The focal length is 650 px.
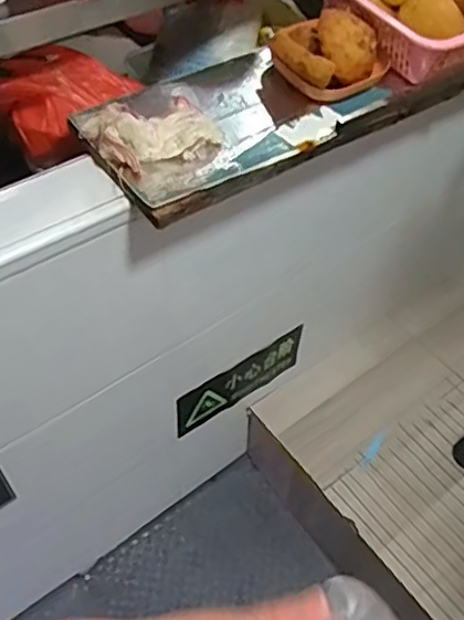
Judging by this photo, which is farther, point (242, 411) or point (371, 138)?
point (242, 411)

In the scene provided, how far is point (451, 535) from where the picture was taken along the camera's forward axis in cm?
117.6

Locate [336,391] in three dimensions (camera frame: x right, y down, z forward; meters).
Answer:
(0.217, 0.170, 1.346)

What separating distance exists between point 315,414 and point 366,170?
525mm

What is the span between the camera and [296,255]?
1.080 meters

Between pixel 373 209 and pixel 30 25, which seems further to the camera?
pixel 373 209

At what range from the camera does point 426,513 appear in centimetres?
119.8

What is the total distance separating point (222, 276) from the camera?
97.5cm

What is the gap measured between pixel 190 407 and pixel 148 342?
261mm

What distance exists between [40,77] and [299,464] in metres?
0.836

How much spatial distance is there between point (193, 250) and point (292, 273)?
0.924 ft

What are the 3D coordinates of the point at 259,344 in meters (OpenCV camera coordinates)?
(0.049, 0.062, 1.176)

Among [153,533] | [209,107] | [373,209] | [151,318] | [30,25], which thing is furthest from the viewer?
[153,533]

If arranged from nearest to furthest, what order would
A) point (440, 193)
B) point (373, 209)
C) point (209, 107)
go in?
1. point (209, 107)
2. point (373, 209)
3. point (440, 193)

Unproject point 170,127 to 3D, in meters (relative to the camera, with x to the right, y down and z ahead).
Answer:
(-0.069, -0.205, 0.736)

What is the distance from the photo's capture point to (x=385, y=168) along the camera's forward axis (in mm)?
1059

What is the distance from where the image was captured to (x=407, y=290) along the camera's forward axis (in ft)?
4.894

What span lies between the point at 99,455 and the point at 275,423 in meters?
0.369

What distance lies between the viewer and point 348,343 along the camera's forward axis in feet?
4.687

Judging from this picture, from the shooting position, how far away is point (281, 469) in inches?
55.99

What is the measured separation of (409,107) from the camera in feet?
2.776

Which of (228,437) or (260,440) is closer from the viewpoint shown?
(228,437)

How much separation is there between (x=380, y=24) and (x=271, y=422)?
30.24 inches
